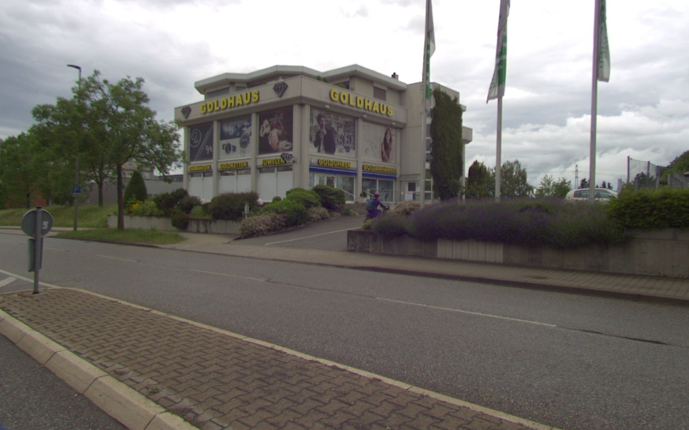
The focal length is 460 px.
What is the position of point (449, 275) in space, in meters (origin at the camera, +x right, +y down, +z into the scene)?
(2.42, 1.35, 10.59)

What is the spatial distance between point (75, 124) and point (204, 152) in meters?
17.6

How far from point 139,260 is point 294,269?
5578 millimetres

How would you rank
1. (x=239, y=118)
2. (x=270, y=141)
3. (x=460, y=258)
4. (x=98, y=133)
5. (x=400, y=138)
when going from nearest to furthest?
(x=460, y=258) < (x=98, y=133) < (x=270, y=141) < (x=239, y=118) < (x=400, y=138)

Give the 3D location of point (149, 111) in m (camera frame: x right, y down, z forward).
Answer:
(-11.22, -5.82, 26.41)

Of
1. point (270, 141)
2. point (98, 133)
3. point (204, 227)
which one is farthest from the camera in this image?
point (270, 141)

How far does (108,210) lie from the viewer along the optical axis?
45.8 metres

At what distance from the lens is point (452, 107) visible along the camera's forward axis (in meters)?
43.4

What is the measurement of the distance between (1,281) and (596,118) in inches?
560

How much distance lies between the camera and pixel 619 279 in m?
9.53

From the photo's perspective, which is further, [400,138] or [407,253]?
[400,138]

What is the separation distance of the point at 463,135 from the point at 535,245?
41273 millimetres

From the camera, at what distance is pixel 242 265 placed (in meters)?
13.0

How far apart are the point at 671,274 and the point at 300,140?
26350mm

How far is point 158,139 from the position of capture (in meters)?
23.4

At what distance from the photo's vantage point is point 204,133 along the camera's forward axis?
41.3 metres

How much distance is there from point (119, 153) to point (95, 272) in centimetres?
1662

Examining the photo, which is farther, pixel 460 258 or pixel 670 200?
pixel 460 258

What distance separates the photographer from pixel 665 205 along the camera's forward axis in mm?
9626

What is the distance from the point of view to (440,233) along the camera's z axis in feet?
42.5

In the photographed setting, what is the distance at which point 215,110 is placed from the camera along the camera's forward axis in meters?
38.5

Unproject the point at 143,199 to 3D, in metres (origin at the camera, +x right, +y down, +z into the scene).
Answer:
(-18.29, -1.40, 42.06)

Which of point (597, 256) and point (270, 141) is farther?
point (270, 141)
